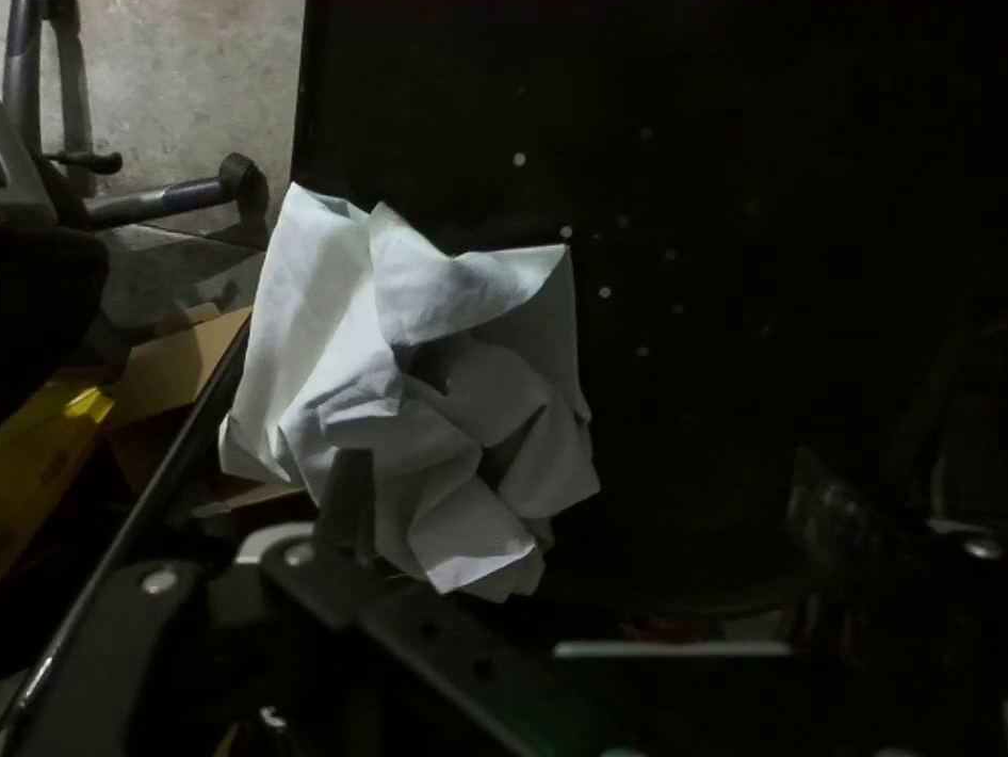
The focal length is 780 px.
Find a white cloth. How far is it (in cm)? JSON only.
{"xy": [415, 342], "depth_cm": 34.0}
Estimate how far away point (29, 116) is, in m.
1.18
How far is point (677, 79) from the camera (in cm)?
40.1
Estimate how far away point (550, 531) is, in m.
0.47
